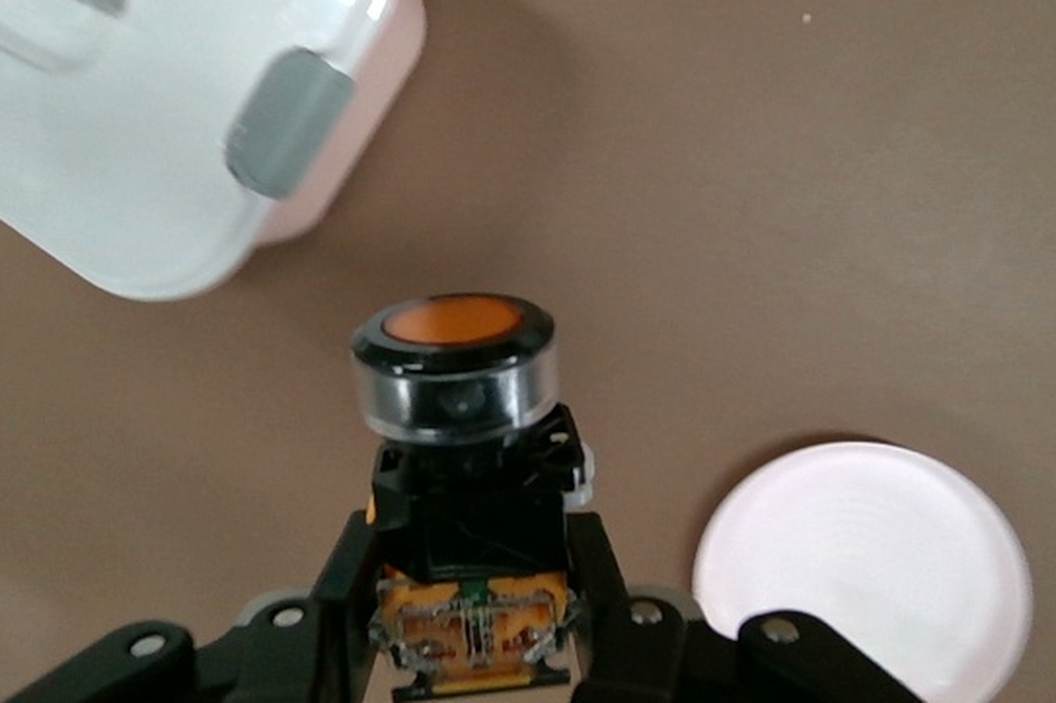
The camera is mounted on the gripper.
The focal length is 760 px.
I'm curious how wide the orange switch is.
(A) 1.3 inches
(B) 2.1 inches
A
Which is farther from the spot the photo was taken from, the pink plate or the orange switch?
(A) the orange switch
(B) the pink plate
B
